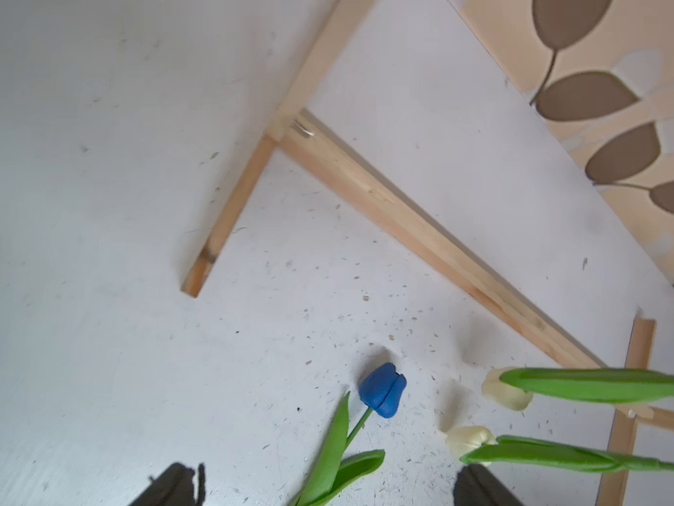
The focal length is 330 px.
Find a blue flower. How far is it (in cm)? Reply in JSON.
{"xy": [383, 391], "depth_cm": 27.8}
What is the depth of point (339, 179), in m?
0.291
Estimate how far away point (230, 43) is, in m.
0.262
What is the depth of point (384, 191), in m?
0.271
